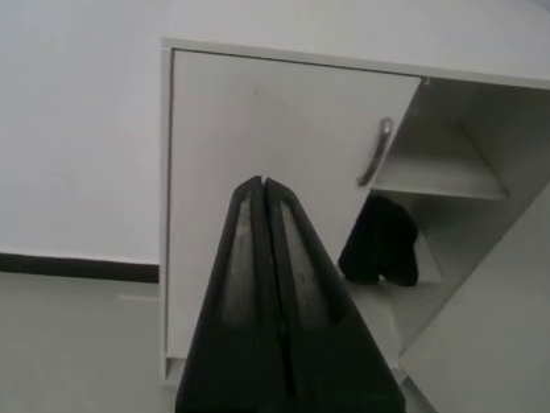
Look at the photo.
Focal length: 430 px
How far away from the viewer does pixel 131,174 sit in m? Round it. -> 0.60
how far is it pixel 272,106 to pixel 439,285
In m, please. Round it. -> 0.39
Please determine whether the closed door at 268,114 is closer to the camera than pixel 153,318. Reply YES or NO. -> YES
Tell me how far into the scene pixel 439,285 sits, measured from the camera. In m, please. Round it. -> 0.58
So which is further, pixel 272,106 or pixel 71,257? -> pixel 71,257
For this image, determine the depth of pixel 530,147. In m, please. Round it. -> 0.46
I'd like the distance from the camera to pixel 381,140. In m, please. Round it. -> 0.34
